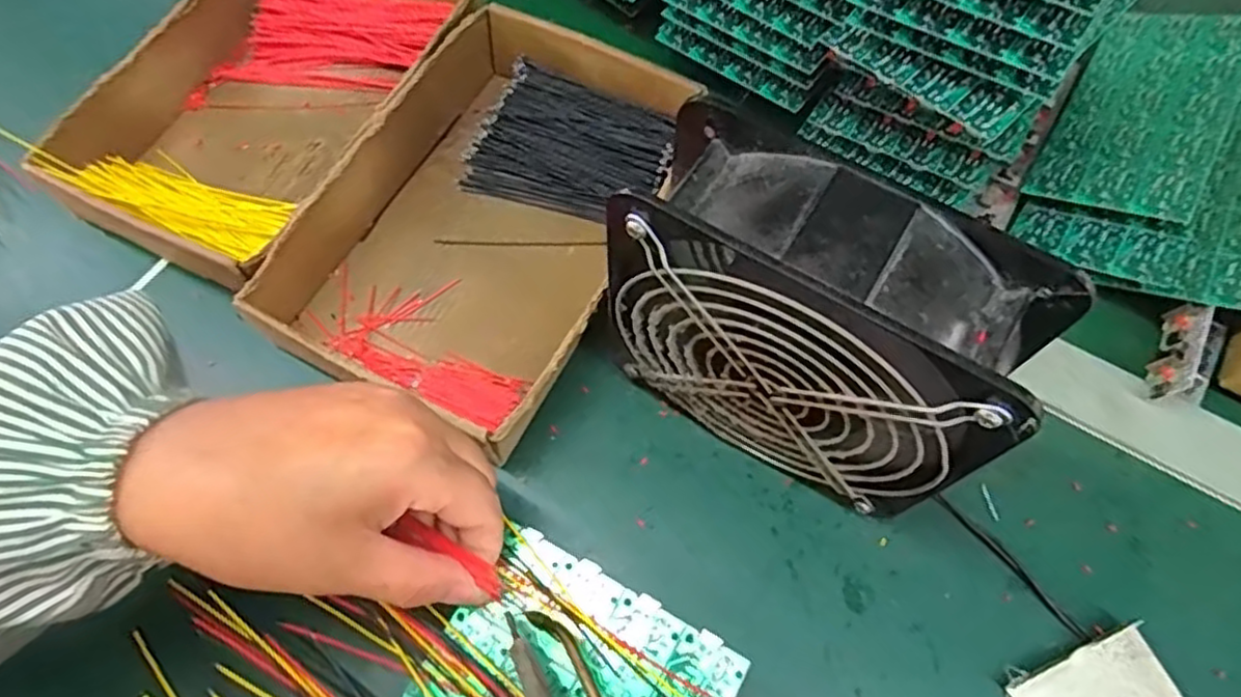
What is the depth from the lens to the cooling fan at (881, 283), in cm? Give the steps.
Edge pixels: (607, 203), (1041, 422)
Real size parallel to the image plane ~ 19.8 cm
Size in the image = sqrt((1041 - 607)**2 + (422 - 203)**2) = 486 px
Focal length ~ 710 px
Depth = focal length * real size / size in the image = 710 * 19.8 / 486 = 28.9 cm
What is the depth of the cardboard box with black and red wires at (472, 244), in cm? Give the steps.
Edge pixels: (536, 17), (341, 379)
Real size parallel to the image plane ~ 22.1 cm
Size in the image = sqrt((536 - 341)**2 + (379 - 17)**2) = 411 px
Depth = focal length * real size / size in the image = 710 * 22.1 / 411 = 38.2 cm
